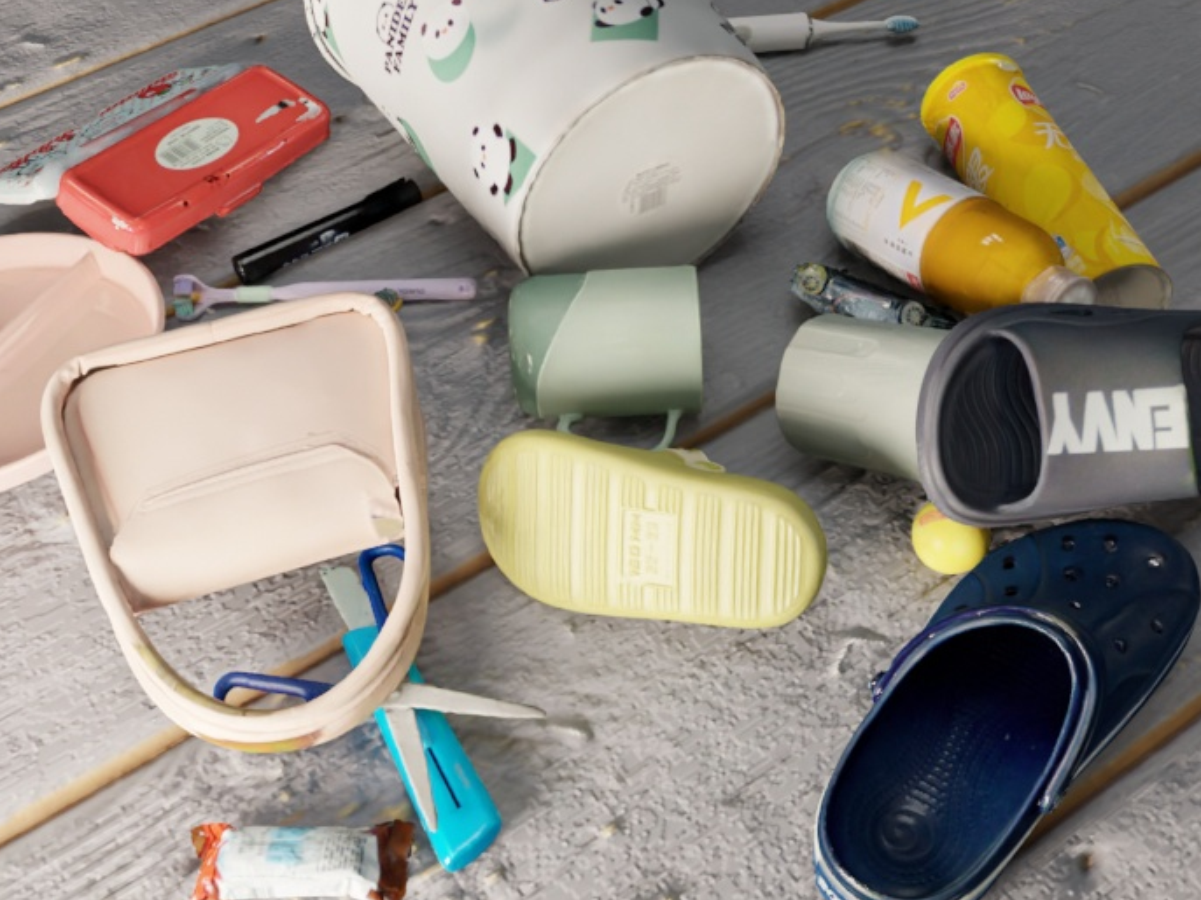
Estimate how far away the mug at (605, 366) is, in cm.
91.0
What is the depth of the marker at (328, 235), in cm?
103.9
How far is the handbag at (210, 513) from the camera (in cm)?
81.1
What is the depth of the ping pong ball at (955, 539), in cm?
83.4
